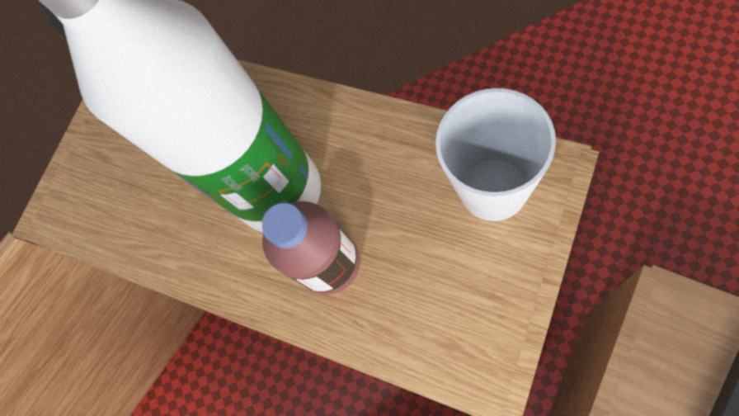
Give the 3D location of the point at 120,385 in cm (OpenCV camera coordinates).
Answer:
(-39.3, 27.9, 92.3)

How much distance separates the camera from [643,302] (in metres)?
0.566

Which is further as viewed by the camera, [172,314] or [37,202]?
[172,314]

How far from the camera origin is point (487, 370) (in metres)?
0.480

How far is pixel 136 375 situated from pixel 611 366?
0.734m

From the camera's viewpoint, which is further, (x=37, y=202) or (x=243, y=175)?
(x=37, y=202)

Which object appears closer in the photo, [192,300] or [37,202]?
[192,300]

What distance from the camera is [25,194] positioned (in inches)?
82.05

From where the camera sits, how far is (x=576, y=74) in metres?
1.034

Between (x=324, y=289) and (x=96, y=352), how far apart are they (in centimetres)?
49.5

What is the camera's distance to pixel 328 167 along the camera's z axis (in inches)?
22.20

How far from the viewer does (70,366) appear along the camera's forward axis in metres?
0.792

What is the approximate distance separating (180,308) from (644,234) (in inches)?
29.78

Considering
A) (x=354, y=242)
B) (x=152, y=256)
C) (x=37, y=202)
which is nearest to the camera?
(x=354, y=242)

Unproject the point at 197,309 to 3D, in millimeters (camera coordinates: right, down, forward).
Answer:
(-295, 175, 1004)

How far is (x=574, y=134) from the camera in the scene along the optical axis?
1001 millimetres

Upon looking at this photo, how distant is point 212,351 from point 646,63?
902mm

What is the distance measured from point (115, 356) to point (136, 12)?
2.292 ft

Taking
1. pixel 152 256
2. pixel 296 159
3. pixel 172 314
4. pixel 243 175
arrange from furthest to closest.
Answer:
pixel 172 314 > pixel 152 256 > pixel 296 159 > pixel 243 175

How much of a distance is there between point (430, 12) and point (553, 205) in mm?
1622

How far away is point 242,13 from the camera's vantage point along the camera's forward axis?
214.3cm

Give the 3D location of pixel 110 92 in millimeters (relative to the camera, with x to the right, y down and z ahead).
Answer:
(-142, -64, 321)

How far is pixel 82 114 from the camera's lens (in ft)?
2.098
